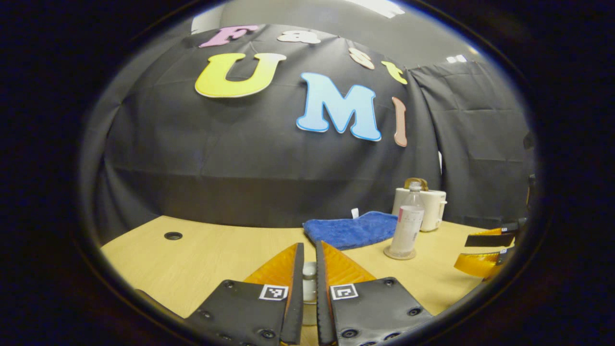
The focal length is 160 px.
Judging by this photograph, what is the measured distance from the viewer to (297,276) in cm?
7.5

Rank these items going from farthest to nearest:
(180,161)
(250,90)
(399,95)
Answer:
1. (399,95)
2. (250,90)
3. (180,161)

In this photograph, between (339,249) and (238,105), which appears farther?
(238,105)

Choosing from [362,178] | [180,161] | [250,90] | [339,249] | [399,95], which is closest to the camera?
[339,249]

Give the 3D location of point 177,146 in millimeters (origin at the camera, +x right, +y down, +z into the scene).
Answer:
(-455, -122, 387)

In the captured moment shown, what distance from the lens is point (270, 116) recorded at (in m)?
0.494

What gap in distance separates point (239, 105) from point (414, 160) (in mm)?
912

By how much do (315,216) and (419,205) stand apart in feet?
1.207

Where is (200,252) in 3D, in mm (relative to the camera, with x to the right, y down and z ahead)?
(-259, 208, 264)

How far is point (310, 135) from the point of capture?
21.11 inches

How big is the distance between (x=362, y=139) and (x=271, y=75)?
48.7 cm

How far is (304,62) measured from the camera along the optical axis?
526 millimetres

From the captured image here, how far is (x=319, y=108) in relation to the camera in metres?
0.545

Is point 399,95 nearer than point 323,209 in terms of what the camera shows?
No

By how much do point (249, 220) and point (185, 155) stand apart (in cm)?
34.6

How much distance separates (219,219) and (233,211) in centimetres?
7.0

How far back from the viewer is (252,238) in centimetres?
40.8

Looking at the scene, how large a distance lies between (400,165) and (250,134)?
0.702 m

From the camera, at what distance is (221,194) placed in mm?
454

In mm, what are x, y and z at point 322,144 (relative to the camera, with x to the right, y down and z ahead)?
(58, -135, 549)

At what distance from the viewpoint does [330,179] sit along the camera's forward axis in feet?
1.842

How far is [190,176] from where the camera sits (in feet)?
1.359
